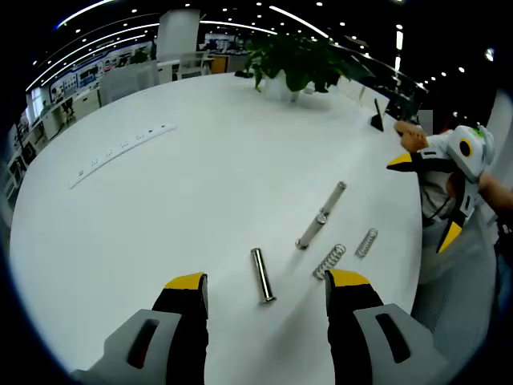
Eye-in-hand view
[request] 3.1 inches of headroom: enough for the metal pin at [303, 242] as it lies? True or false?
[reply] true
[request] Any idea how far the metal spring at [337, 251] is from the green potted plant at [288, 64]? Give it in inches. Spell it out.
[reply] twenty-one inches
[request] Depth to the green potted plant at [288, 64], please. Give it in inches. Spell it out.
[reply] seventeen inches
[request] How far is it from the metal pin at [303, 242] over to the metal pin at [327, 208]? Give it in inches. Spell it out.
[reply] three inches
